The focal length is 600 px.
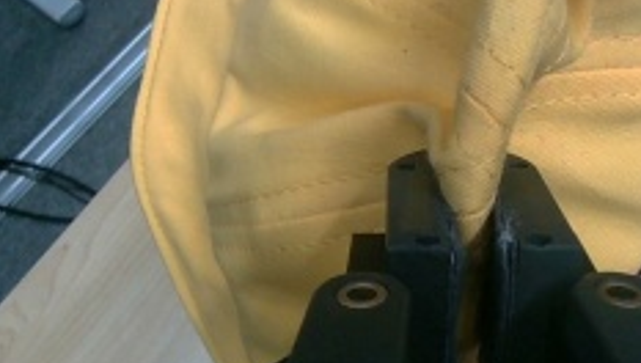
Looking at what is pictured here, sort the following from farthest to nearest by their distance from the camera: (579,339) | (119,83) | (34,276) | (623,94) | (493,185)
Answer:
(119,83)
(34,276)
(623,94)
(493,185)
(579,339)

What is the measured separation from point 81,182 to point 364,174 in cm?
122.3

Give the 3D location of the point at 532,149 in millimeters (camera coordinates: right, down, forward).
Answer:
(47, -7, 129)

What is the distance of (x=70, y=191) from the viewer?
1254mm

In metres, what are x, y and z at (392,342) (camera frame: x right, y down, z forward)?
(0.008, 0.018, 0.065)

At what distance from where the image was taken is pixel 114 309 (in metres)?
0.473

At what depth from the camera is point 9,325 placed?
0.489 meters

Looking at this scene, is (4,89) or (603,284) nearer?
(603,284)

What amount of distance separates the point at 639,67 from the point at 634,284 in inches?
2.90

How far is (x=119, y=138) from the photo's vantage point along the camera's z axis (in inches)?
50.31

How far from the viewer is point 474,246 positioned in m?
0.091

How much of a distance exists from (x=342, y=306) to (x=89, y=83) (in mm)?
1382

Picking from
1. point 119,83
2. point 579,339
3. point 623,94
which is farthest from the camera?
point 119,83

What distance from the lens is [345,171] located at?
133mm

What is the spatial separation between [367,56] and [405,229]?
63 millimetres

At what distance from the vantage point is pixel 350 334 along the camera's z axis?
67mm

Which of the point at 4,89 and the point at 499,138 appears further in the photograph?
the point at 4,89

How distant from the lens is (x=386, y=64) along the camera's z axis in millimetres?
135

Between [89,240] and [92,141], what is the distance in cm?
84.7

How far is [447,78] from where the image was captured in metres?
0.127

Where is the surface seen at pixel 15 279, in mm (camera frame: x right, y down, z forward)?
(-572, 186, 1216)

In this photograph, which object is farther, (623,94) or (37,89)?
(37,89)

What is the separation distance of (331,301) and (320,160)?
6.4 centimetres
